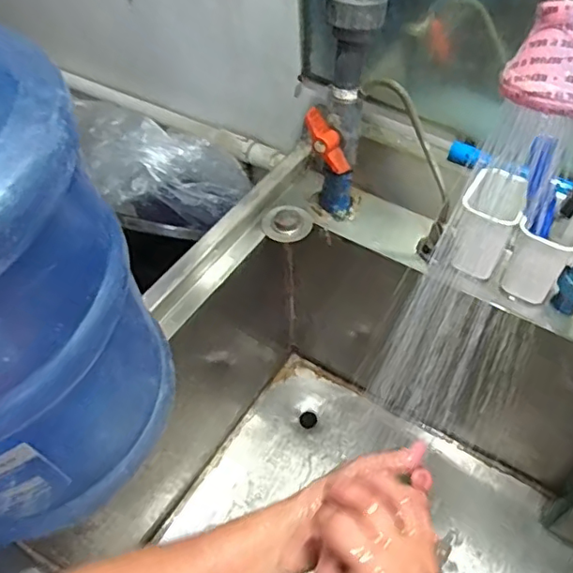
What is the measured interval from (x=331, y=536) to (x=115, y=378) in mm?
198

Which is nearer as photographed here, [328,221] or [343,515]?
[343,515]

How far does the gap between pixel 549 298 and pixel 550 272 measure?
0.056 m

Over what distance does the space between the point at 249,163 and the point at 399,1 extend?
43.8 cm

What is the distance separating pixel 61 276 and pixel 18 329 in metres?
0.037

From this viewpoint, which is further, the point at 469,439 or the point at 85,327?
the point at 469,439

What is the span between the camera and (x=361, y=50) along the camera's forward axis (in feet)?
2.208

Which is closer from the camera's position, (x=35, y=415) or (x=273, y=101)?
(x=35, y=415)

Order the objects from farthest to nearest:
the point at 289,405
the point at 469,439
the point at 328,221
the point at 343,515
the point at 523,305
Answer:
the point at 289,405, the point at 469,439, the point at 328,221, the point at 523,305, the point at 343,515

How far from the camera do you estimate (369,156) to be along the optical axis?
0.854 meters

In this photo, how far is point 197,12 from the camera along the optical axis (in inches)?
39.67

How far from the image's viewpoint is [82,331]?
36.9 cm

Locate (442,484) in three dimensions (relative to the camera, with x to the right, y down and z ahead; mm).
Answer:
(281, 355, 991)

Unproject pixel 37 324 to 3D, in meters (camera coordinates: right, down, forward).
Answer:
(-0.142, 0.022, 0.333)

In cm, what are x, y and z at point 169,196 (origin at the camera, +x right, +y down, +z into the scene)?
(-19.0, -14.8, 93.7)

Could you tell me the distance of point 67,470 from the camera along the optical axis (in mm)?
444

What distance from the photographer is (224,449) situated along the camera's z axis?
1.014m

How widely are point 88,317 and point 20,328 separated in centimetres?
5.2

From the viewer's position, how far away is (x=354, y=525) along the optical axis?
365 millimetres

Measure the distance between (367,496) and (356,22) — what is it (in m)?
0.503

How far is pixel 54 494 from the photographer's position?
45.9cm

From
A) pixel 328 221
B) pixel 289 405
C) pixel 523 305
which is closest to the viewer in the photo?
pixel 523 305

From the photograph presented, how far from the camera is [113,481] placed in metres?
0.501
